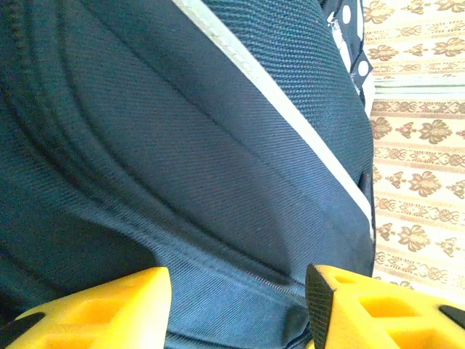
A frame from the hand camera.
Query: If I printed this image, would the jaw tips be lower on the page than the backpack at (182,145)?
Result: yes
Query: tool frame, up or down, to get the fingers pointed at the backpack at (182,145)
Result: up
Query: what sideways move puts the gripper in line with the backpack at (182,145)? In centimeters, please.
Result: 1.7 centimeters left
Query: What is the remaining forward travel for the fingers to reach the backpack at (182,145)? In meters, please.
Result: 0.006 meters
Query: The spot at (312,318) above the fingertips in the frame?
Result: no
